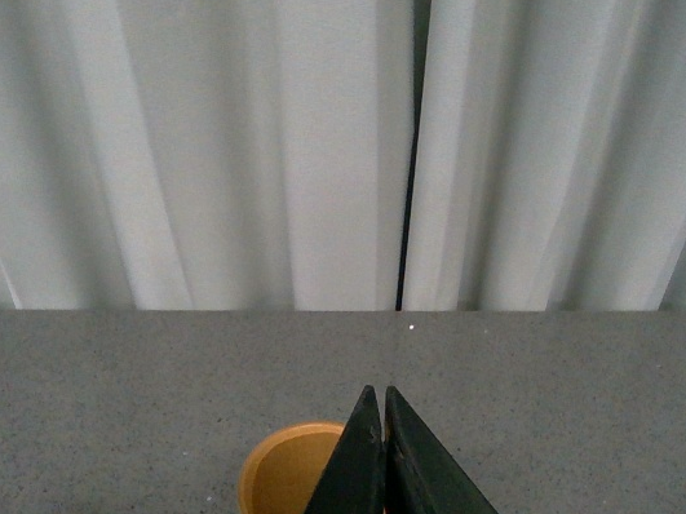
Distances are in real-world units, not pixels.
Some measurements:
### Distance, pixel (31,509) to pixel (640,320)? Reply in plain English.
The direct distance between pixel (31,509) and pixel (640,320) works out to 631 millimeters.

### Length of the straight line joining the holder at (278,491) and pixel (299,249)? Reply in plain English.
The estimated distance from pixel (299,249) to the holder at (278,491) is 320 millimeters.

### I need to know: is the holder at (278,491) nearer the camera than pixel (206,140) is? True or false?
true

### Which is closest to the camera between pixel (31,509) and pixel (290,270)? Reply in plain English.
Between pixel (31,509) and pixel (290,270), the lens is nearest to pixel (31,509).

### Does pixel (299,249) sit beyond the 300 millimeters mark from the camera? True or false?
true

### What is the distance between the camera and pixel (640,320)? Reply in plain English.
Pixel (640,320) is at a depth of 595 millimeters.

